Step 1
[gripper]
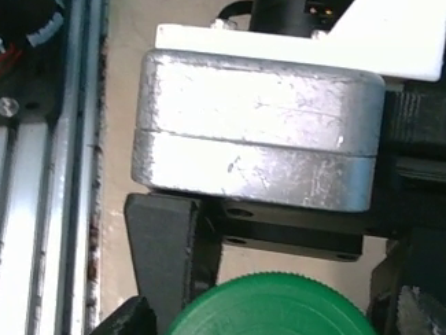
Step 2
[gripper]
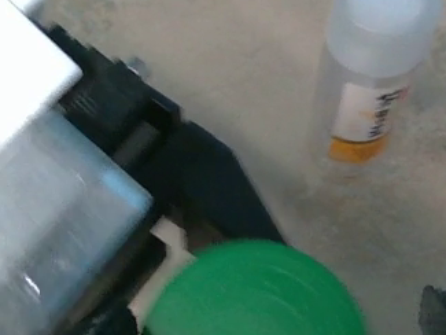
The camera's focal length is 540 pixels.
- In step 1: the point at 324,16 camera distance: 0.17 meters.
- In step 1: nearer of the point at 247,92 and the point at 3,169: The point at 247,92.
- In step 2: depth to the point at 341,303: 0.09 meters.
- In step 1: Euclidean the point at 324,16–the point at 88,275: 0.26 meters.
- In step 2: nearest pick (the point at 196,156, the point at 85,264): The point at 85,264.
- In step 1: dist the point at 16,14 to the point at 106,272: 0.21 meters.
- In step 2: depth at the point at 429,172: 0.39 meters.
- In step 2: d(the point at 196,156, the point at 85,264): 0.07 meters.
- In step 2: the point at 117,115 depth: 0.10 meters.
